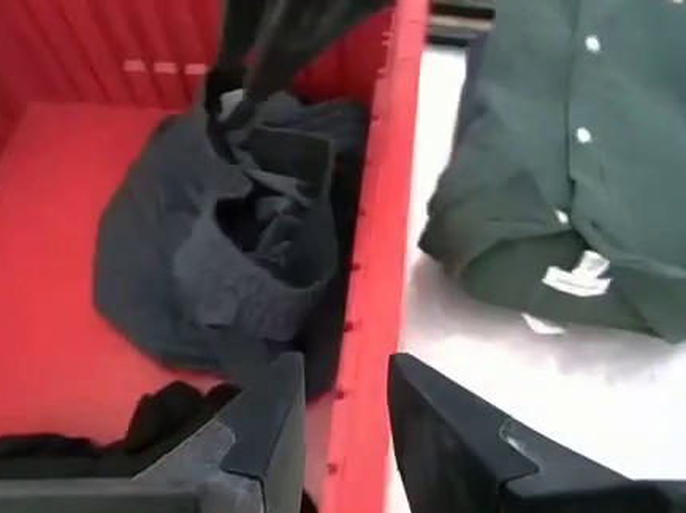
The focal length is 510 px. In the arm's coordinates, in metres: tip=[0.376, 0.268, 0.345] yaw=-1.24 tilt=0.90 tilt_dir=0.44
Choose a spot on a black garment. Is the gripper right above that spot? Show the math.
Black garment: at (45, 456)
Where the gripper would land: (361, 480)
Error right in the image ≈ -0.215 m
Error up in the image ≈ 0.043 m
Image right, in the arm's axes = (cos(yaw), sin(yaw)) = (cos(-1.24), sin(-1.24)) = (0.325, -0.946)
Image up, in the arm's axes = (-sin(yaw), cos(yaw)) = (0.946, 0.325)
Move = error right × image right + error up × image up = -0.215 × (0.325, -0.946) + 0.043 × (0.946, 0.325) = (-0.029, 0.217) m
New position = tip + move = (0.376, 0.268) + (-0.029, 0.217) = (0.347, 0.485) m
Length of the move = √((-0.029)² + 0.217²) = 0.219 m
Lined up (within 0.02 m)? 0.219 ≥ 0.02, so no
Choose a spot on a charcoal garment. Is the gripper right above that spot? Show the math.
Charcoal garment: at (241, 293)
Where the gripper would land: (361, 480)
Error right in the image ≈ -0.080 m
Error up in the image ≈ 0.151 m
Image right, in the arm's axes = (cos(yaw), sin(yaw)) = (cos(-1.24), sin(-1.24)) = (0.325, -0.946)
Image up, in the arm's axes = (-sin(yaw), cos(yaw)) = (0.946, 0.325)
Move = error right × image right + error up × image up = -0.080 × (0.325, -0.946) + 0.151 × (0.946, 0.325) = (0.117, 0.125) m
New position = tip + move = (0.376, 0.268) + (0.117, 0.125) = (0.493, 0.393) m
Length of the move = √(0.117² + 0.125²) = 0.171 m
Lined up (within 0.02 m)? 0.171 ≥ 0.02, so no
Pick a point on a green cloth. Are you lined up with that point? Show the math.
Green cloth: at (607, 165)
Where the gripper would land: (361, 480)
Error right in the image ≈ 0.201 m
Error up in the image ≈ 0.245 m
Image right, in the arm's axes = (cos(yaw), sin(yaw)) = (cos(-1.24), sin(-1.24)) = (0.325, -0.946)
Image up, in the arm's axes = (-sin(yaw), cos(yaw)) = (0.946, 0.325)
Move = error right × image right + error up × image up = 0.201 × (0.325, -0.946) + 0.245 × (0.946, 0.325) = (0.297, -0.111) m
New position = tip + move = (0.376, 0.268) + (0.297, -0.111) = (0.673, 0.157) m
Length of the move = √(0.297² + (-0.111)²) = 0.317 m
Lined up (within 0.02 m)? 0.317 ≥ 0.02, so no
